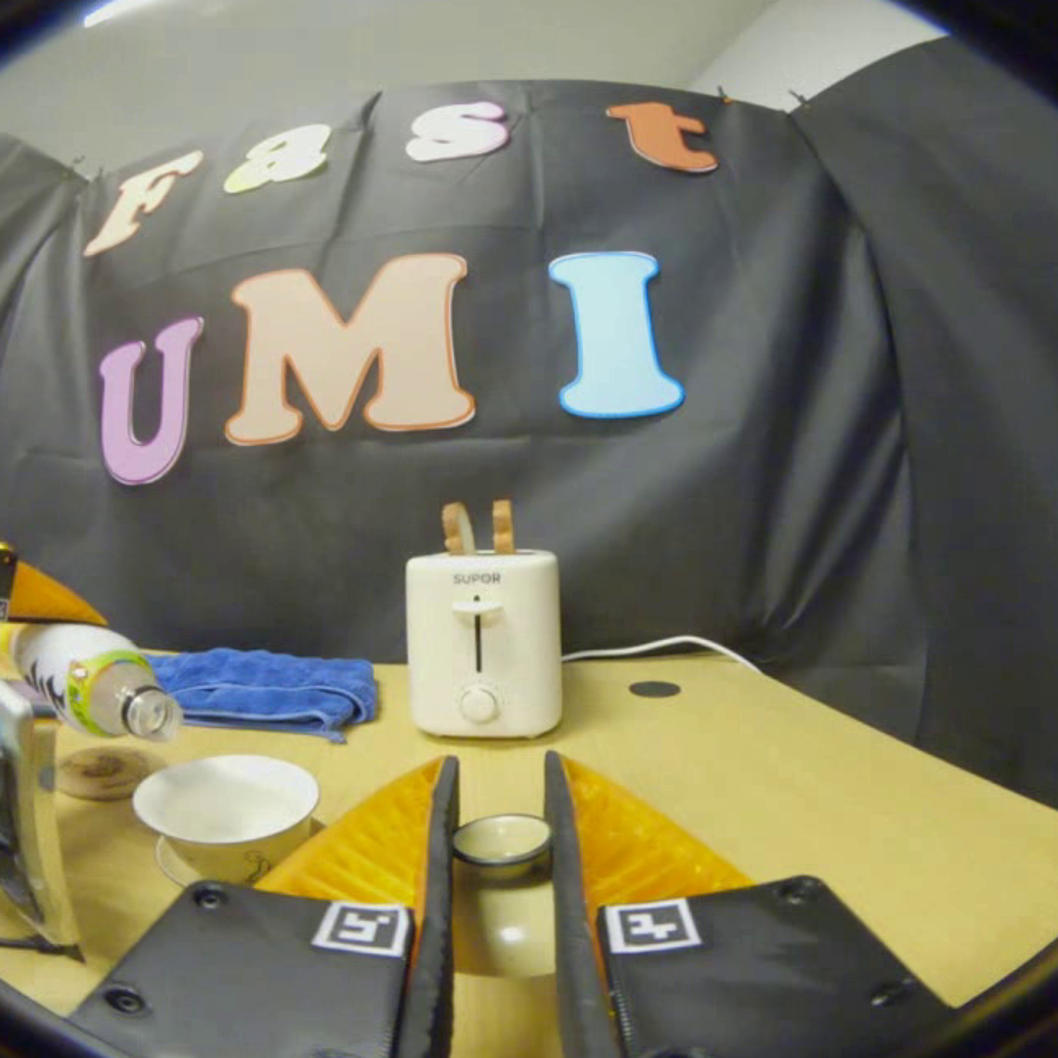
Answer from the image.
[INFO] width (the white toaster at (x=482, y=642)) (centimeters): 13
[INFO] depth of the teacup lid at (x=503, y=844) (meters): 0.11
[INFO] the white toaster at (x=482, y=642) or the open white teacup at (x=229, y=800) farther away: white toaster
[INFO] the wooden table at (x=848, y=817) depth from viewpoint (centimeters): 23
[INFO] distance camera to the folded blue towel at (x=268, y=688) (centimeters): 47
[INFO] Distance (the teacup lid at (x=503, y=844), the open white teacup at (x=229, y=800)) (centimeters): 17
